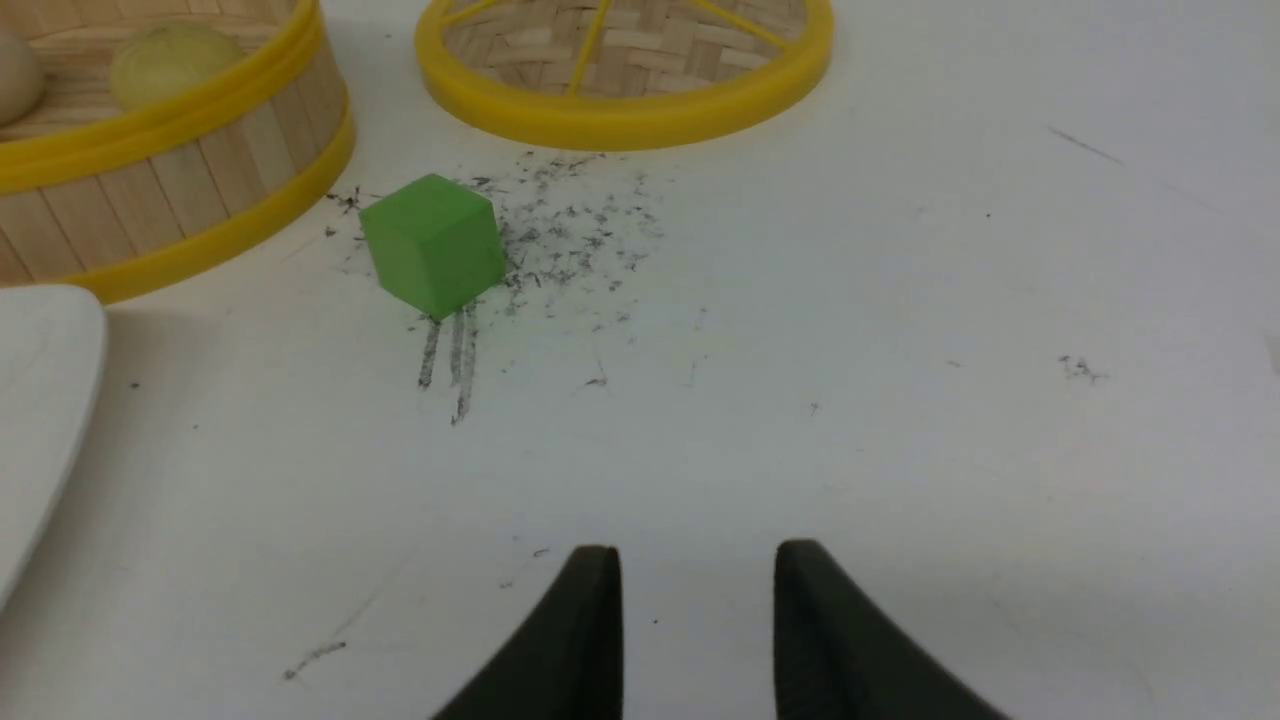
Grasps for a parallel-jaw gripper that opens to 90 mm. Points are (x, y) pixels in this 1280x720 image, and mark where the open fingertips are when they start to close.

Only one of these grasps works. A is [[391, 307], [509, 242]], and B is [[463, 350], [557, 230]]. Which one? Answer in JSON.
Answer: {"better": "A", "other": "slips"}

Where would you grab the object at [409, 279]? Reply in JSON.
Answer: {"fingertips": [[378, 320], [504, 224]]}

